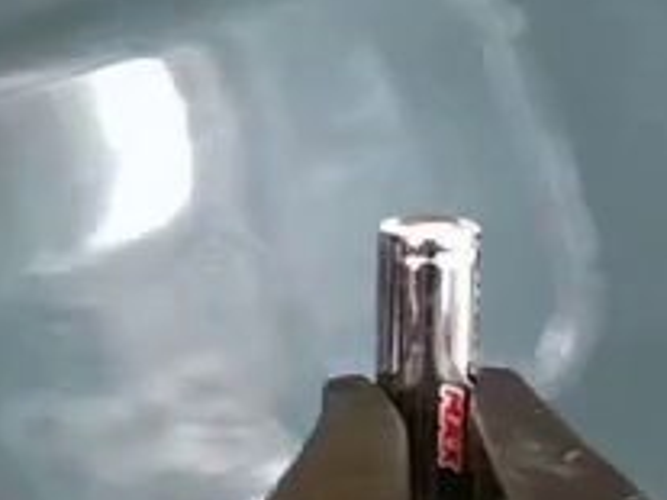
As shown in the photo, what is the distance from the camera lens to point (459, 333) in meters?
0.102

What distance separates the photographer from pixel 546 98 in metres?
0.330

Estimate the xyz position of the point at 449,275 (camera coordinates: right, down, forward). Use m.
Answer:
(0.011, 0.002, 0.101)

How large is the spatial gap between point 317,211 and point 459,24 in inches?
2.97

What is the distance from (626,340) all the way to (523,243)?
0.143 feet

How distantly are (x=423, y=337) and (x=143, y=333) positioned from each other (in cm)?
19.5

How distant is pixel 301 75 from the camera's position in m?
0.305

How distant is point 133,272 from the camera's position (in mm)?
285

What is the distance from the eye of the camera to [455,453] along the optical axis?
0.094m

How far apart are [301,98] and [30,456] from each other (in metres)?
0.126

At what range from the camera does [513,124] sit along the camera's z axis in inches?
13.02

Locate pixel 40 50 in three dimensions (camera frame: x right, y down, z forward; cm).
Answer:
(-7.8, -5.3, 27.2)

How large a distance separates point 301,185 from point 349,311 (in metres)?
0.039

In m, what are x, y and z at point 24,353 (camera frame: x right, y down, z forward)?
(-0.082, 0.027, 0.274)

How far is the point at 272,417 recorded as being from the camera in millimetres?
297

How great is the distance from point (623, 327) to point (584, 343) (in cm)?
1.3

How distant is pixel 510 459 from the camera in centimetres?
8.4

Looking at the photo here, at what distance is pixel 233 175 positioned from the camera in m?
0.296
